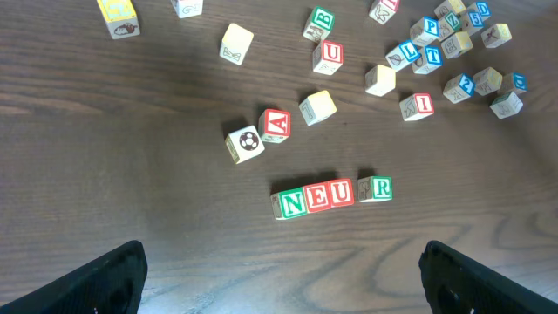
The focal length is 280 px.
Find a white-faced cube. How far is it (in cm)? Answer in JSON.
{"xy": [506, 105], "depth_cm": 47.1}
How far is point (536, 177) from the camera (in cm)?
49.4
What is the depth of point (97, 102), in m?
0.291
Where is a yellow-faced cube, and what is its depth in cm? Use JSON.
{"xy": [380, 75], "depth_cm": 38.4}
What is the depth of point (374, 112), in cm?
40.7
